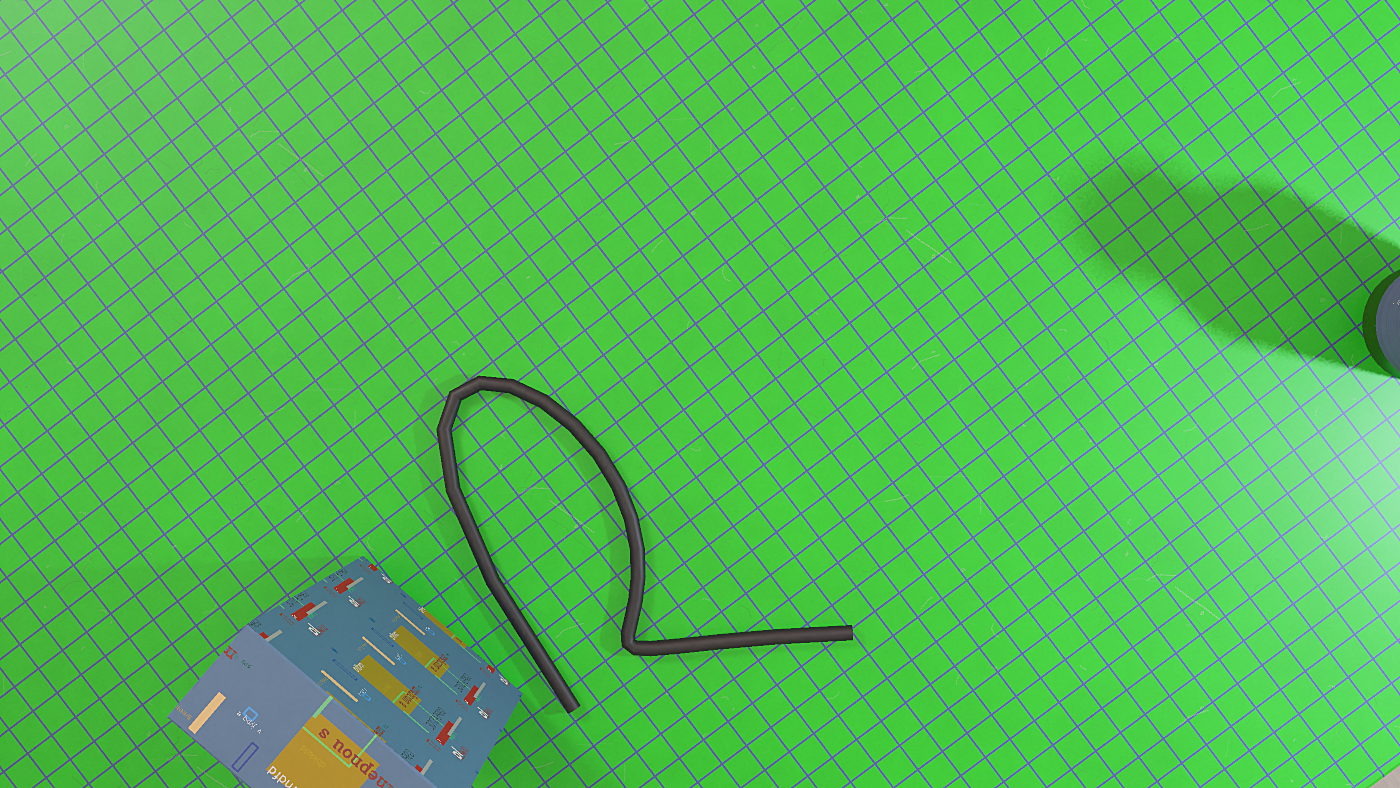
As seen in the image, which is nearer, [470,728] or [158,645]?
[470,728]

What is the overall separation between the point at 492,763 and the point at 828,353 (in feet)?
0.733

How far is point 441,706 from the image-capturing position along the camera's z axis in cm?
62.3

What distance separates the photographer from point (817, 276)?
0.720 m

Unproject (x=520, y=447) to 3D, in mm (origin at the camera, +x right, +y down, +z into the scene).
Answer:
(-75, 22, 723)

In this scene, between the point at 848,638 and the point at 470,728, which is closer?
the point at 470,728

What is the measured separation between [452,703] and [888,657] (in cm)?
19.2

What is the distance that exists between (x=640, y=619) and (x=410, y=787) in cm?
19.3

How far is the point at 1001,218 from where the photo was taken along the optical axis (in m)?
0.718

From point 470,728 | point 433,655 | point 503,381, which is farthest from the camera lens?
point 503,381

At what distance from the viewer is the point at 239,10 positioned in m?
0.719

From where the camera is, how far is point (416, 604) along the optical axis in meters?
0.720

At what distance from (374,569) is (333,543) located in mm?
22

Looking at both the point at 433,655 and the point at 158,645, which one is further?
the point at 158,645

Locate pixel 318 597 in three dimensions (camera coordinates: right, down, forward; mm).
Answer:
(-139, 74, 626)

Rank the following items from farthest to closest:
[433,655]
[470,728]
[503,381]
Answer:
[503,381], [433,655], [470,728]

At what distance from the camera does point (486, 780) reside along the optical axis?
727mm

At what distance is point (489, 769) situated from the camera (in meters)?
0.726

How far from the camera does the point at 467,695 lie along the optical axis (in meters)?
0.660

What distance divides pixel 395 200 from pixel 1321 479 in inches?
15.92

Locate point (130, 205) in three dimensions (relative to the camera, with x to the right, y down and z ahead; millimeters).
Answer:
(-239, -79, 721)

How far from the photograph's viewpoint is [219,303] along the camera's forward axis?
72.2cm

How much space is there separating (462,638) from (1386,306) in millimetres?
403
